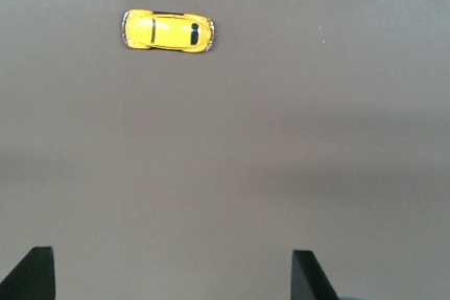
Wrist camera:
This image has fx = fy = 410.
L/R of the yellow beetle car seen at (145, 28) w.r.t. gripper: left
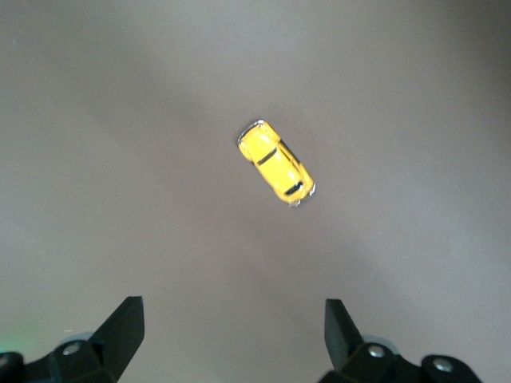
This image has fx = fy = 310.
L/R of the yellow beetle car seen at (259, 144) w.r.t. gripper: right
